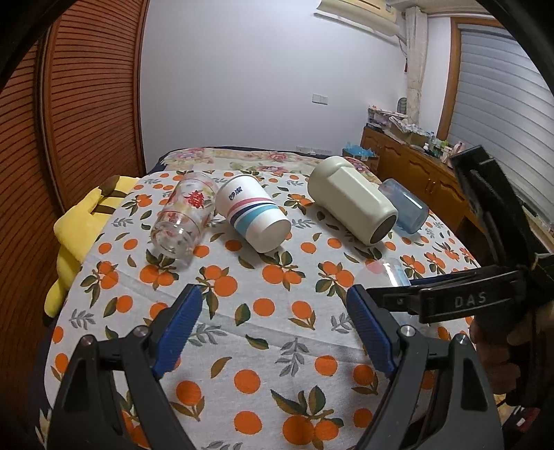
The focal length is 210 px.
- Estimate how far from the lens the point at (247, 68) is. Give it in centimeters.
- The depth is 156.0 centimeters.
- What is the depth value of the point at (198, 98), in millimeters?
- 1670 millimeters.
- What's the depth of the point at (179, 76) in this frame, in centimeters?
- 148.0 centimeters from the camera.
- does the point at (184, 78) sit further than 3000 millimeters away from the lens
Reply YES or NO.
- NO.
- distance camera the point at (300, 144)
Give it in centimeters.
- The point at (300, 144) sits about 214.8 centimeters away.
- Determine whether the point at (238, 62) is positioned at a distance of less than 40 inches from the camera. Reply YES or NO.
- NO.
